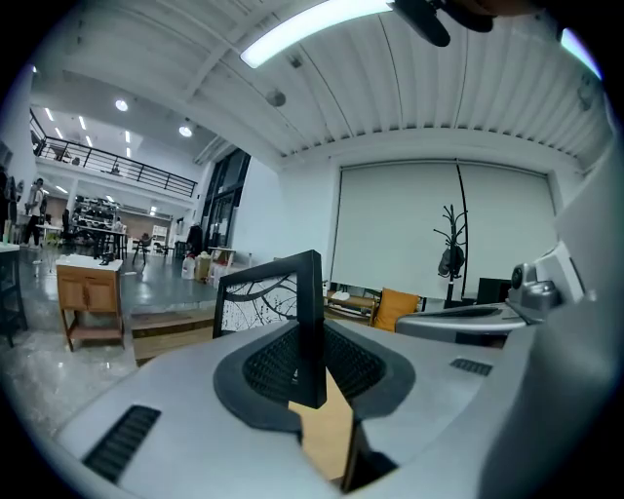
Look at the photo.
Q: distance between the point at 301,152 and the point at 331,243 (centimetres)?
175
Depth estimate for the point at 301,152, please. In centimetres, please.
239
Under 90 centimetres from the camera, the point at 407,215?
No
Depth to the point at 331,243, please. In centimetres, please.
211
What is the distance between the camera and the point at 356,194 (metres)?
2.12
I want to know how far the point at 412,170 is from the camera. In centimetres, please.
171
